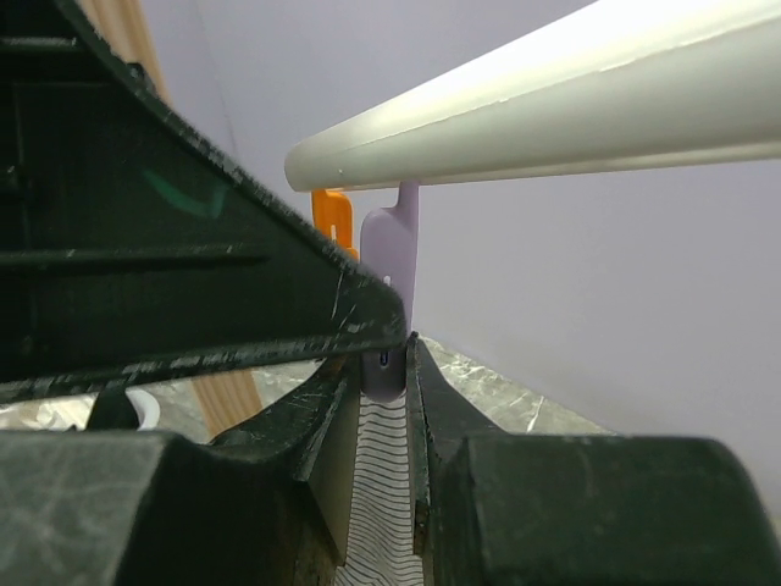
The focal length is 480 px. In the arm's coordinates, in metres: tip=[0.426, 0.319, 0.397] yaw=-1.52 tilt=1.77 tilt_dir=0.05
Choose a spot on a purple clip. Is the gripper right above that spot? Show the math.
Purple clip: pixel (388, 231)
Where the gripper would land: (382, 350)
Offset right in the picture ≈ 0.004 m
Offset up in the picture ≈ 0.002 m
Picture right, in the arm's axes = (cos(yaw), sin(yaw)) = (cos(-1.52), sin(-1.52)) = (0.051, -0.999)
Picture up, in the arm's axes = (-sin(yaw), cos(yaw)) = (0.999, 0.051)
Move = offset right × picture right + offset up × picture up = 0.004 × (0.051, -0.999) + 0.002 × (0.999, 0.051) = (0.002, -0.004) m
New position = tip + move = (0.426, 0.319) + (0.002, -0.004) = (0.428, 0.315) m
Length of the move = √(0.002² + (-0.004)²) = 0.004 m
Lined up (within 0.02 m)? 0.004 < 0.02, so yes
